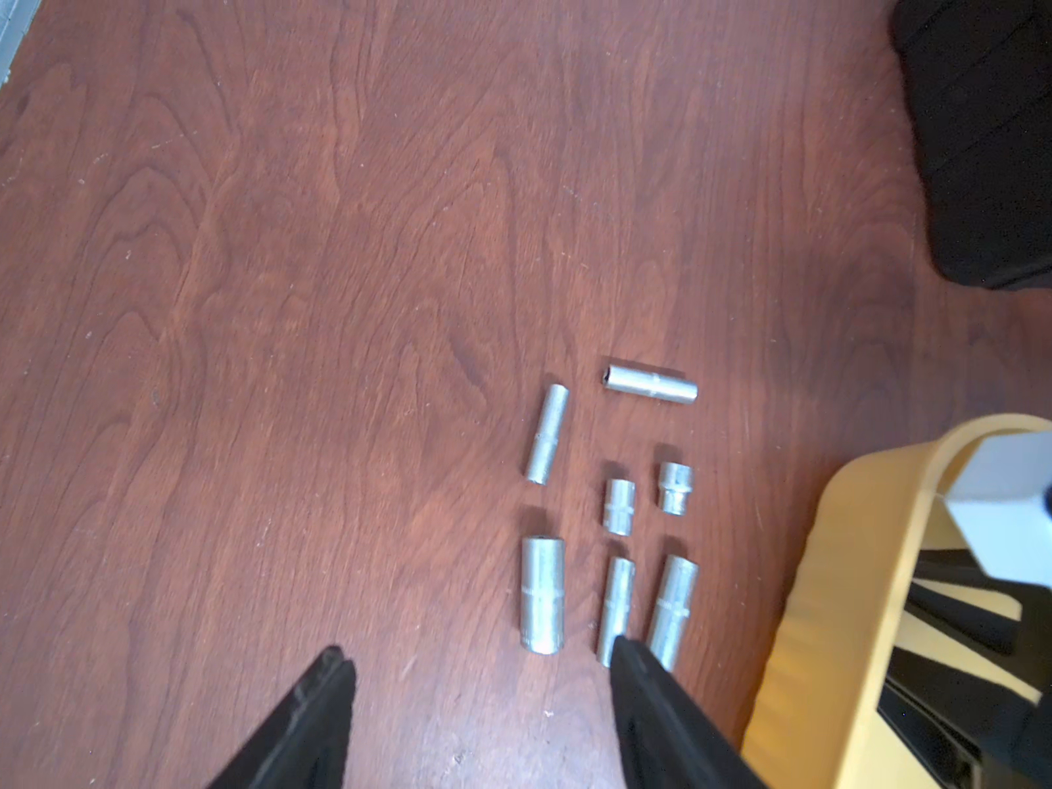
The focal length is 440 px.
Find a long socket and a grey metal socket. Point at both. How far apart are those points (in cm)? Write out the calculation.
Long socket: at (621, 568), depth: about 21.2 cm
Grey metal socket: at (555, 398), depth: about 22.3 cm
Gap across the image: about 8.2 cm
Depth gap = 22.3 - 21.2 = 1.1 cm
Total distance = sqrt(gap across the image^2 + depth gap^2) = sqrt(8.2^2 + 1.1^2) = 8.3 cm
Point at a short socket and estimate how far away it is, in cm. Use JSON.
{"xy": [674, 475], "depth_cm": 21.7}
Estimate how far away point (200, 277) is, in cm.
23.0
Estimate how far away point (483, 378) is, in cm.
23.1
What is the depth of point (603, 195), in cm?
25.5
